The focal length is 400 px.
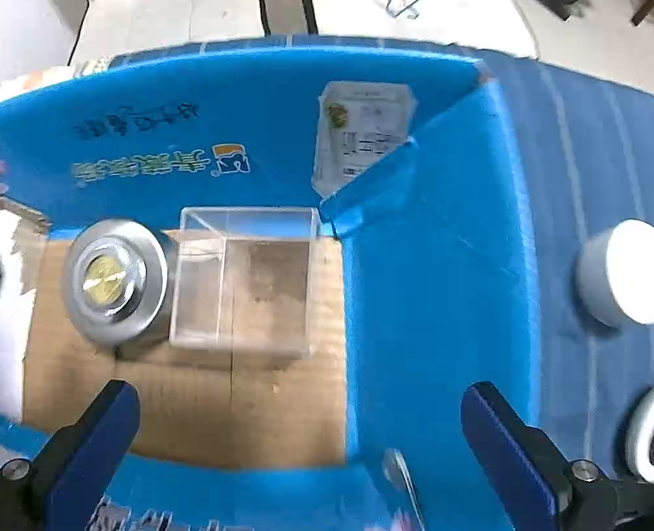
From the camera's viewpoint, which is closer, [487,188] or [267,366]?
[487,188]

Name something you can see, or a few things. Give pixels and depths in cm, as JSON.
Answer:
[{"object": "desk", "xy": [594, 156], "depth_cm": 22.2}]

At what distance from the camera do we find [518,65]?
232mm

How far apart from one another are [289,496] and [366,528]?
43 millimetres

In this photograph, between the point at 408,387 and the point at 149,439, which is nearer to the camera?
the point at 408,387

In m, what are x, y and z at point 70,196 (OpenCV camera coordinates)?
(-0.144, -0.040, 0.190)

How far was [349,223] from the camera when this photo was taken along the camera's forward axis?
20.4 cm

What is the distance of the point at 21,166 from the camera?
162 millimetres

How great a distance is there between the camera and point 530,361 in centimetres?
10.2

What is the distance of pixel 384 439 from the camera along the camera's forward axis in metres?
0.17

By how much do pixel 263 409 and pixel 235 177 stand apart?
118 millimetres

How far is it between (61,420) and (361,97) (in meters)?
0.24

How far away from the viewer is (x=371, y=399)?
181 mm

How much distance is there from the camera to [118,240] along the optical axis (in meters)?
0.16

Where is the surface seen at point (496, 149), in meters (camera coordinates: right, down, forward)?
(0.055, -0.037, 0.117)

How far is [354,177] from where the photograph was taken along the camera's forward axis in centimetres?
18.2

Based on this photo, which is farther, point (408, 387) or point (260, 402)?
point (260, 402)

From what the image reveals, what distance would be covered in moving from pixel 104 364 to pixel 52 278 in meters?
0.07
